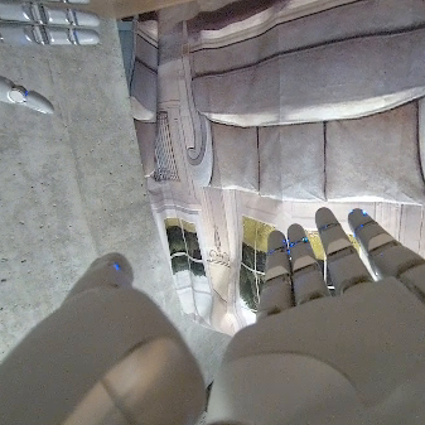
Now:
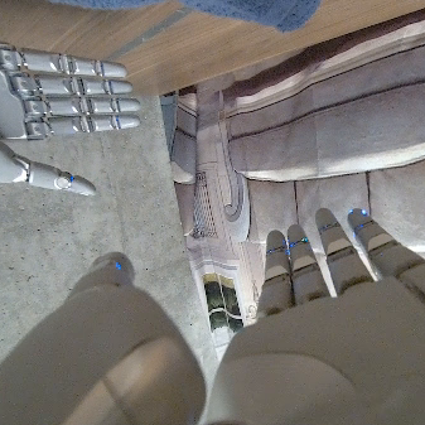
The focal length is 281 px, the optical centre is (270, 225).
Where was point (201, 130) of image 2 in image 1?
[163, 64]
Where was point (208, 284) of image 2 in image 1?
[170, 228]
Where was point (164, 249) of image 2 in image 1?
[124, 190]
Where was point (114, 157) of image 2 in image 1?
[64, 84]
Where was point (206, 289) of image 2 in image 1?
[168, 233]
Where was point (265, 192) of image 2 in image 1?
[228, 137]
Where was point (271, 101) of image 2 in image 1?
[237, 39]
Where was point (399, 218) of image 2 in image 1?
[350, 169]
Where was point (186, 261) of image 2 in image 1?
[147, 205]
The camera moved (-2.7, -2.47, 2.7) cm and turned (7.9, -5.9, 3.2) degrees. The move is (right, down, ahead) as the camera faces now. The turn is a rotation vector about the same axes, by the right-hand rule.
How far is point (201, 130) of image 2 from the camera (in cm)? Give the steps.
Match in image 1: (163, 64)
Lens distortion: small, but non-square pixels can throw off triangulation
Estimated depth ≈ 76.1 cm
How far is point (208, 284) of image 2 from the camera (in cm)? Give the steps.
Match in image 1: (170, 228)
Lens distortion: small, but non-square pixels can throw off triangulation
Estimated depth ≈ 95.7 cm
